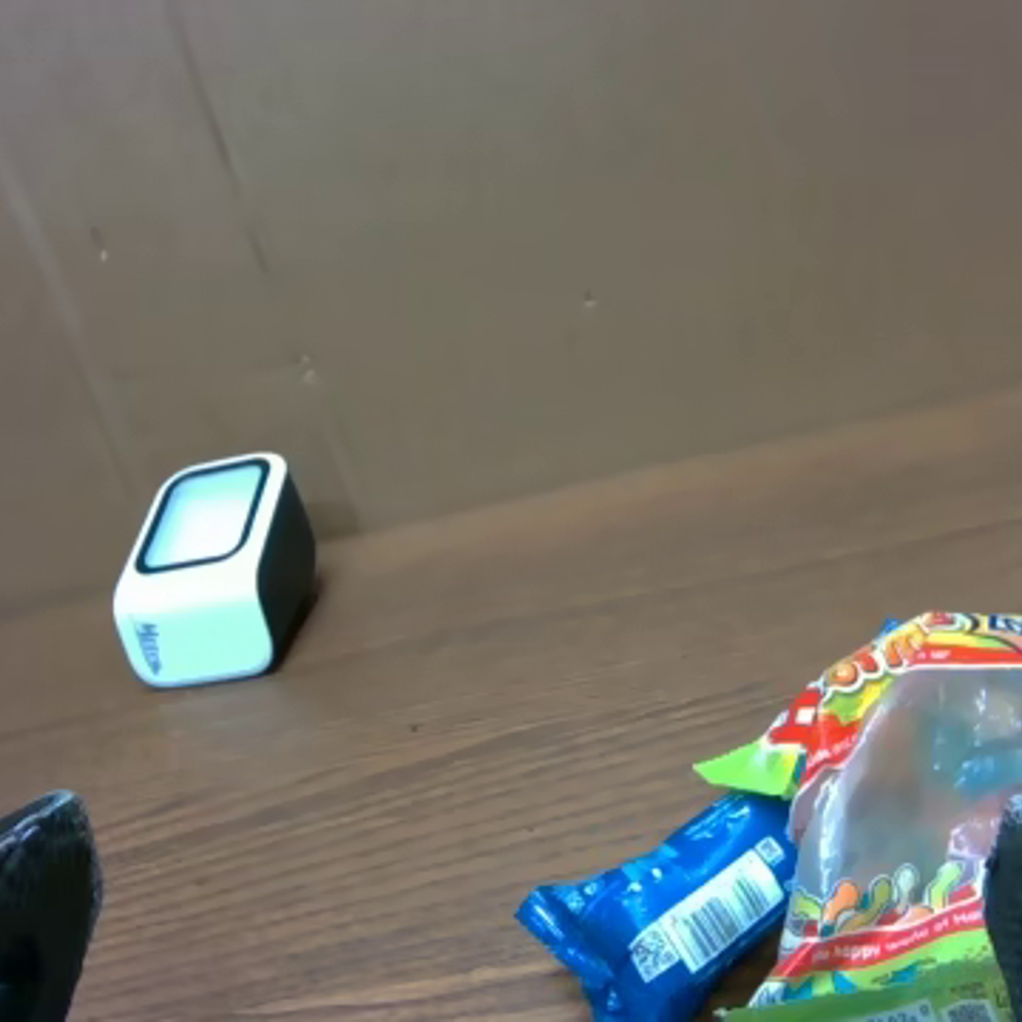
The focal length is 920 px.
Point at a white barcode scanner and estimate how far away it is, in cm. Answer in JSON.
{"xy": [220, 572], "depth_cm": 49.9}
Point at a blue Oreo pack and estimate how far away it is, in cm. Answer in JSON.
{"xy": [648, 926], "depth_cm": 25.9}
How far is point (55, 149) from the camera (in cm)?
55.9
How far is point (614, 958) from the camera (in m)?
0.26
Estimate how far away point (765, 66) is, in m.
0.53
